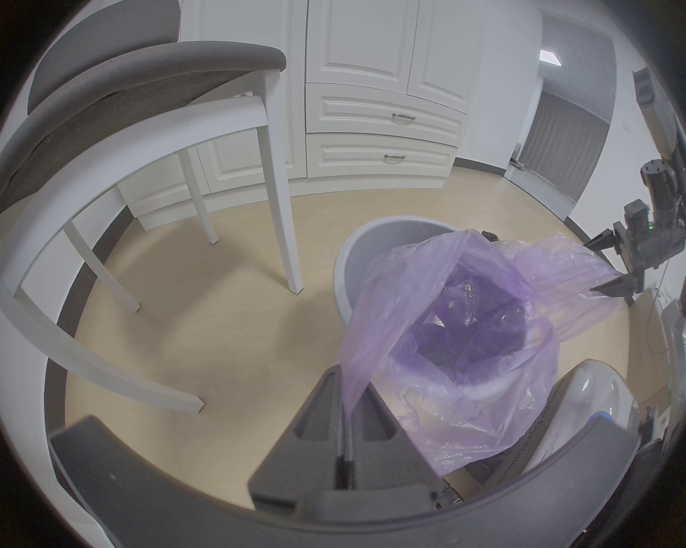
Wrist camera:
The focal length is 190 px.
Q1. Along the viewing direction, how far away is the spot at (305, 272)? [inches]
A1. ~19.0 in

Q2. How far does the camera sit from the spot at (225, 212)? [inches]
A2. ~26.2 in

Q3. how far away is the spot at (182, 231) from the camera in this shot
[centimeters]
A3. ~57.7 cm

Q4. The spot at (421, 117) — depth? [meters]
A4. ~0.606 m

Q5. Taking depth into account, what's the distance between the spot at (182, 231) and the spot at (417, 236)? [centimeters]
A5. ~81.7 cm

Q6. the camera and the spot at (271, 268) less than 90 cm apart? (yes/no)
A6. Yes

